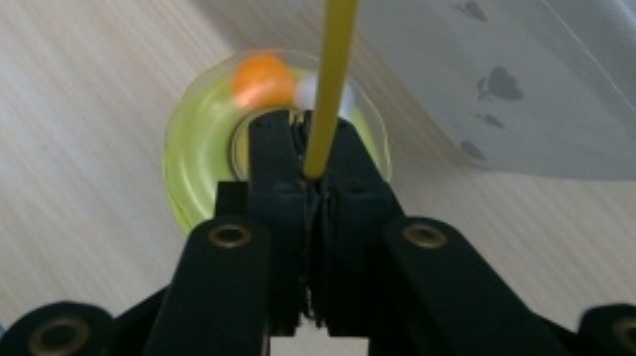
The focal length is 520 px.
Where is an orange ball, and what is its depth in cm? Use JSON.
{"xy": [264, 84], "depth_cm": 16.6}
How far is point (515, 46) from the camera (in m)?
0.21
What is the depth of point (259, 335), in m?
0.06
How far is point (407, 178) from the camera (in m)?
0.35
